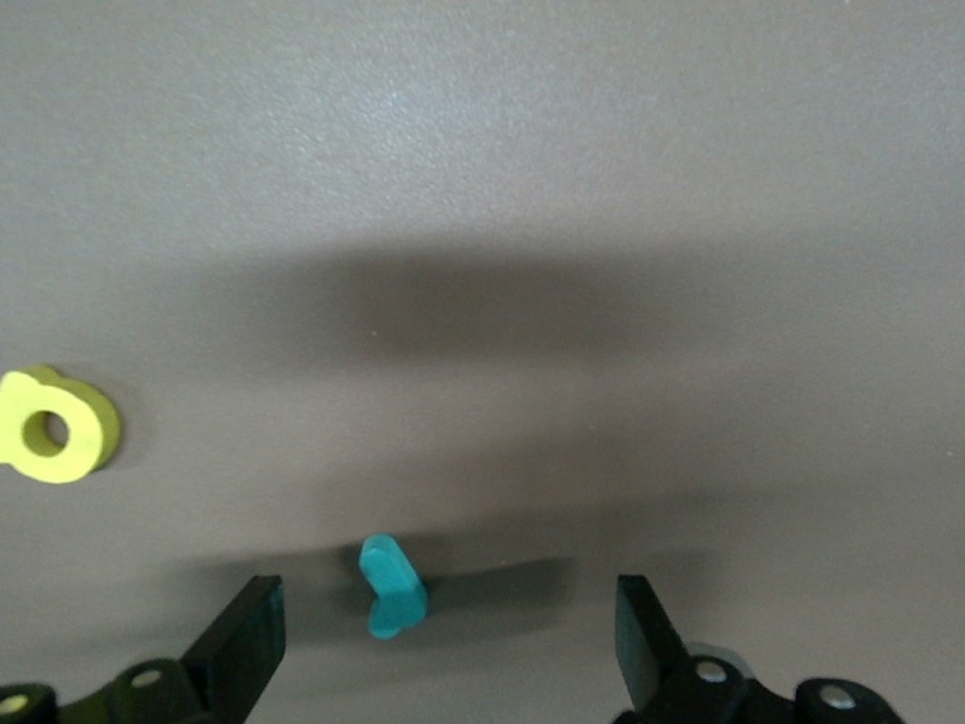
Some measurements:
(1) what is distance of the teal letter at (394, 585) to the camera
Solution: about 15 centimeters
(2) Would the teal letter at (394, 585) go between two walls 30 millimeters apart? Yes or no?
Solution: yes
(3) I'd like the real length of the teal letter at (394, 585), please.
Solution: about 3 centimeters
